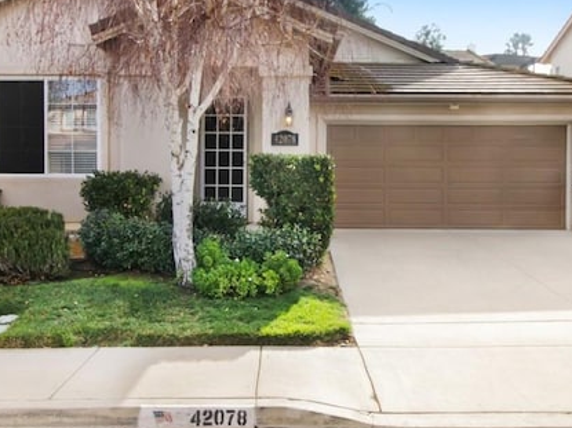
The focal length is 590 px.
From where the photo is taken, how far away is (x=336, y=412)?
4.62 meters

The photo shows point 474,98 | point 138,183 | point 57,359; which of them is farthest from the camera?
point 474,98

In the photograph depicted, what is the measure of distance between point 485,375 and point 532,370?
1.54ft

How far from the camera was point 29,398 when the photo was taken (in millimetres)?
4777

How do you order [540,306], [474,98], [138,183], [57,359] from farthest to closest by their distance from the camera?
[474,98] > [138,183] > [540,306] > [57,359]

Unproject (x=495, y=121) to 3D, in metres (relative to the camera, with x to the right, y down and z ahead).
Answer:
(4.57, -2.02, 12.88)

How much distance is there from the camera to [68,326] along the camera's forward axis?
6.42 metres

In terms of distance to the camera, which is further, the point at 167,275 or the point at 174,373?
the point at 167,275

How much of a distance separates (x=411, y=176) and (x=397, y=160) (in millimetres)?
469

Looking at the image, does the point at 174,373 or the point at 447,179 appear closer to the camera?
the point at 174,373

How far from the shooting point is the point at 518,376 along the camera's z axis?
5.38 meters

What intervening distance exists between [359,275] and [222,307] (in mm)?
2660

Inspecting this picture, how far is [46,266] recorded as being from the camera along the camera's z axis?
827 cm

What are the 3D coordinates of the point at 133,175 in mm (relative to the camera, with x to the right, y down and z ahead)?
(-2737, -692, 10406)

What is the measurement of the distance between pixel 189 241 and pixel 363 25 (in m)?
9.79

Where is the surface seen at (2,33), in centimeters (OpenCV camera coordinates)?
(-560, -356, 1135)

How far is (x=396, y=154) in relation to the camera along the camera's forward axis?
12.8m

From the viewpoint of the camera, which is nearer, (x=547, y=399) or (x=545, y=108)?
(x=547, y=399)

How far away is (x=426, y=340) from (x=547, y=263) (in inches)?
176

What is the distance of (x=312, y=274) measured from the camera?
342 inches

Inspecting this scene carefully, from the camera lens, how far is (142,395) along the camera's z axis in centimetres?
482

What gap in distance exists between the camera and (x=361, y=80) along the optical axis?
487 inches

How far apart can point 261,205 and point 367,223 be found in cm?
266
